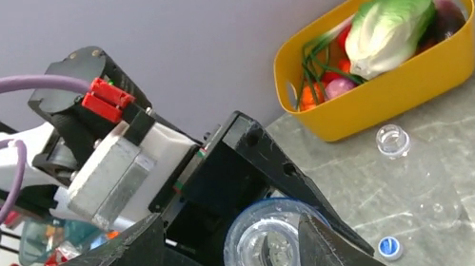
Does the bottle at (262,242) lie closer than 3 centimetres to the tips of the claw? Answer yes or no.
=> No.
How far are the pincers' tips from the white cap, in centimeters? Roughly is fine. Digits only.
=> 44
